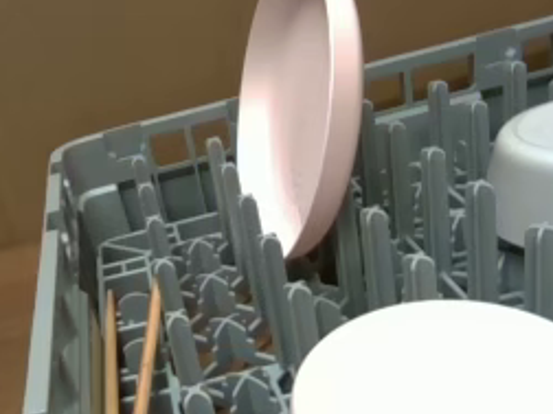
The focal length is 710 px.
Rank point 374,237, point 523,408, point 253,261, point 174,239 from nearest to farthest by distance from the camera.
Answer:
point 523,408 < point 374,237 < point 253,261 < point 174,239

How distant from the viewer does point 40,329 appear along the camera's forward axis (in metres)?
0.29

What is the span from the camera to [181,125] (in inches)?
21.64

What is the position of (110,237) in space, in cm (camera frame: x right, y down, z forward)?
(-12.7, 2.3, 53.5)

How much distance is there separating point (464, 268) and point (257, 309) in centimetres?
12.3

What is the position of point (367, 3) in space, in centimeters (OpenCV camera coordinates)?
(6.7, -15.9, 59.4)

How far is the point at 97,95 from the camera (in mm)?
582

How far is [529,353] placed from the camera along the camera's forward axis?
0.816 feet

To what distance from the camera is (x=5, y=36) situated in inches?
21.56

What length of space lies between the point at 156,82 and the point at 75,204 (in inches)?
5.47

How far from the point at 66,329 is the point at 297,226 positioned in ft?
0.53

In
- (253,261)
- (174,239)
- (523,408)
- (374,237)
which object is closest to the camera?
(523,408)

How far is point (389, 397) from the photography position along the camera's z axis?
239 mm

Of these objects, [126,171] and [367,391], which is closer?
[367,391]

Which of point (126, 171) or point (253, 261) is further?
point (126, 171)

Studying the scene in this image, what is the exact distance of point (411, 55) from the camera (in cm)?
57.0

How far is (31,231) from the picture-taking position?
61.8 centimetres

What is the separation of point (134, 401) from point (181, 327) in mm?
68

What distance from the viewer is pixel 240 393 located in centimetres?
34.8

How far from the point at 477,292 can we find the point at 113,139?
28.0 centimetres

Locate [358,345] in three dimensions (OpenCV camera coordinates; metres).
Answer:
(0.028, 0.050, 0.264)

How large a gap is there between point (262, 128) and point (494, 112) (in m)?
0.19

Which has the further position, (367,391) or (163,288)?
(163,288)
